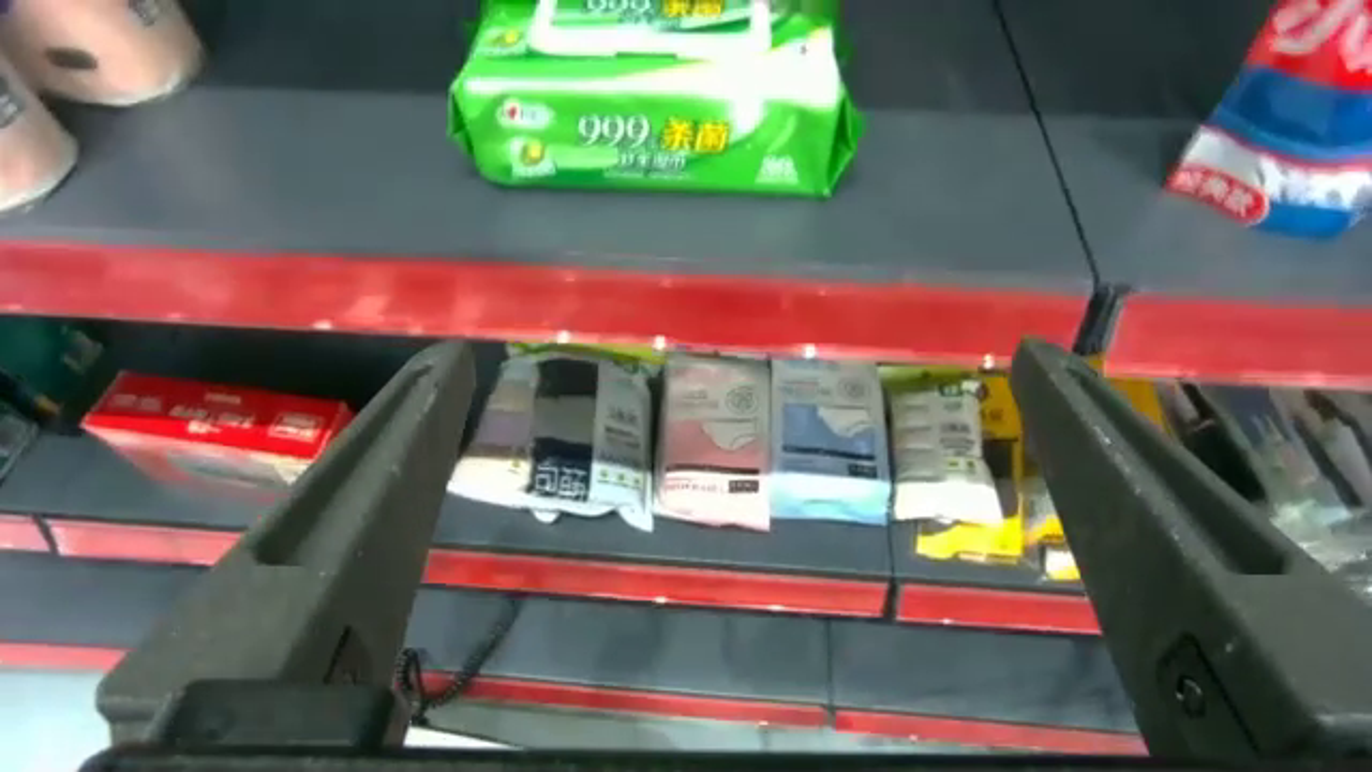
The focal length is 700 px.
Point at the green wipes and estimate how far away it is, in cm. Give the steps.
Pixel: (652, 97)
Opposite edges: (451, 98), (849, 98)
Apparent size = 849 - 451 = 398 px
True size: about 18.8 cm
Depth = focal length * true size / apparent size = 700 * 18.8 / 398 = 33.1 cm
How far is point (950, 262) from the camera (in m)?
0.337
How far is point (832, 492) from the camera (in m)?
0.705
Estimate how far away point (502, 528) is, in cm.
72.3
